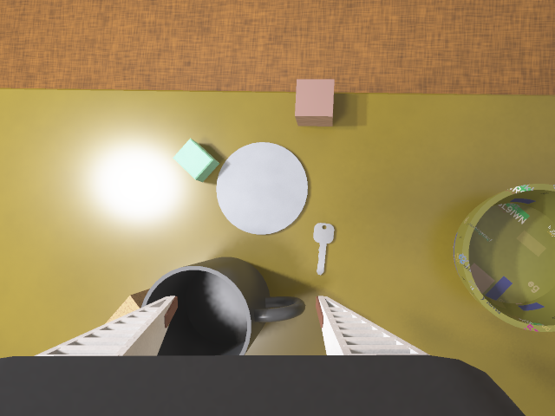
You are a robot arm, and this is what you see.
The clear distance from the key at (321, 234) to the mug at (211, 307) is 3.4 centimeters.
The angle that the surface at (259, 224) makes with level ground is 0°.
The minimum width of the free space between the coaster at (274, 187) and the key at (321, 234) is 1.8 centimeters.
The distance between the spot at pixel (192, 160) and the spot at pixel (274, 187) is 8.1 centimeters.
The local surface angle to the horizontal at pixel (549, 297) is 75°.
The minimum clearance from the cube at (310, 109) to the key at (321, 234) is 9.2 centimeters.
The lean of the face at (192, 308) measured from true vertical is 90°.
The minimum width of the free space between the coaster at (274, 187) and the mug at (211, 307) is 2.7 centimeters.
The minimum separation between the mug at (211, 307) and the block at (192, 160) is 7.6 centimeters.
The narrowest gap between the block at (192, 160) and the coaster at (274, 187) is 0.5 centimeters.
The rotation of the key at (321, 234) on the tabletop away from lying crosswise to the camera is 84°.
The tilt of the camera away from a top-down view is 9°.
